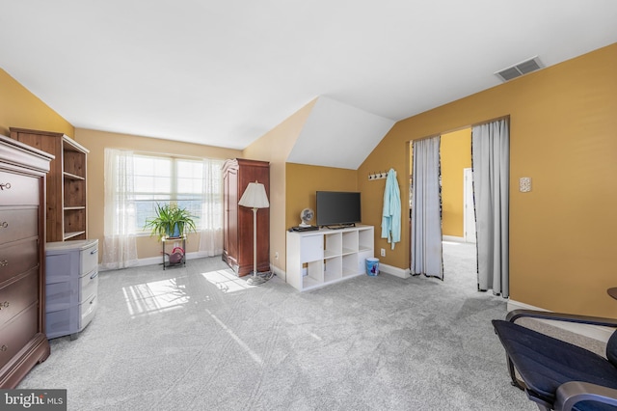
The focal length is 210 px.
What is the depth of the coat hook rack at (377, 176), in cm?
388.3
